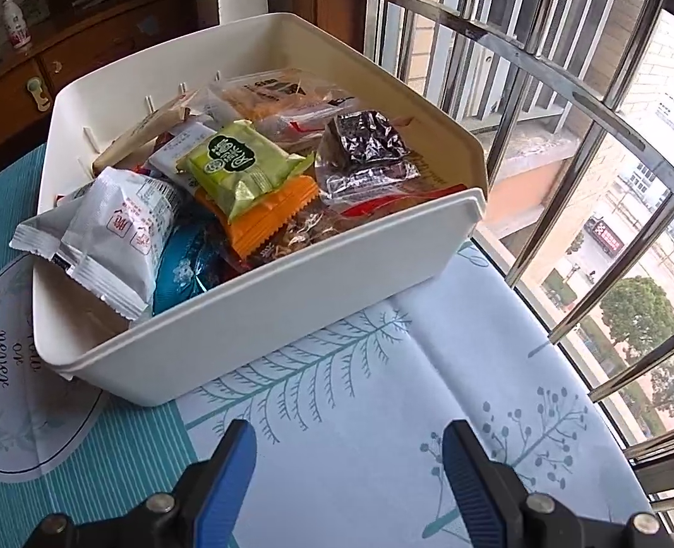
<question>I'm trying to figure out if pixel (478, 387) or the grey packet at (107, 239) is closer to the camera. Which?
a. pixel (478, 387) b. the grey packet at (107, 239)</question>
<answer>b</answer>
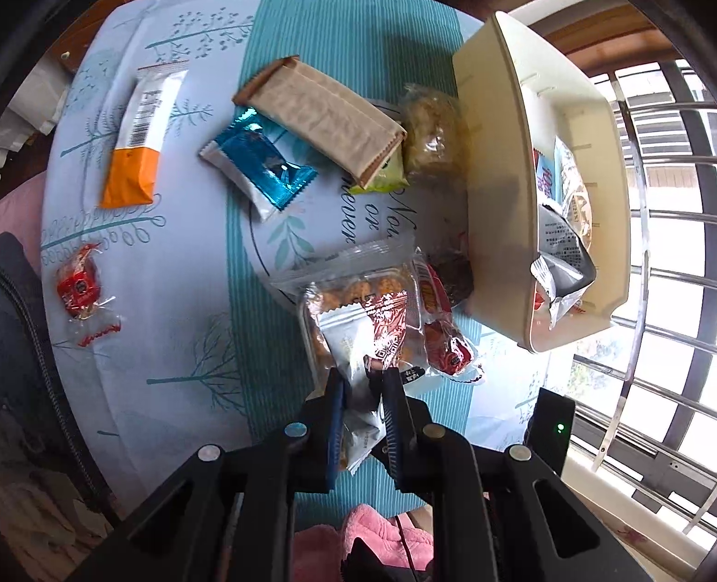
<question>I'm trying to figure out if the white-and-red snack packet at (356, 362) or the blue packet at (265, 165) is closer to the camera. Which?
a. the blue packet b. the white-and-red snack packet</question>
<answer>b</answer>
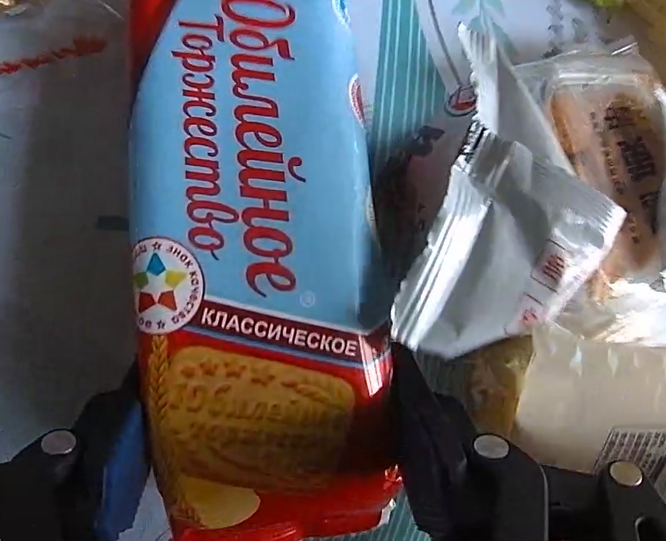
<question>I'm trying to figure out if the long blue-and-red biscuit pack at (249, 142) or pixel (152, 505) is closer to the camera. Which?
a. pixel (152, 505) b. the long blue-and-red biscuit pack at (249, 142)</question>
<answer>b</answer>
